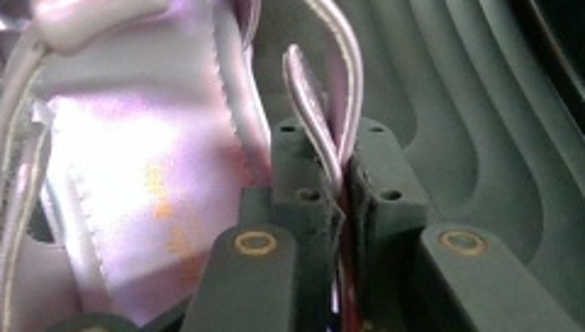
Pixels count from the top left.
The point at 505,321 and the point at 566,220: which is further from the camera? Reply in plain English.
That would be the point at 566,220.
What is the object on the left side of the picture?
It is a shiny, pale purple sandal.
How much distance separates the camera from the pale purple sandal at 123,140? Reply in plain English.
0.131 meters from the camera.
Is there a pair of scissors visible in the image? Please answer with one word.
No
Which is further off, the point at 271,274 or the point at 493,1? Reply in plain English.
The farther one is the point at 493,1.
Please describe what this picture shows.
A dark robotic gripper holds a thin strap of a shiny, pale purple sandal above a dark, ridged surface.
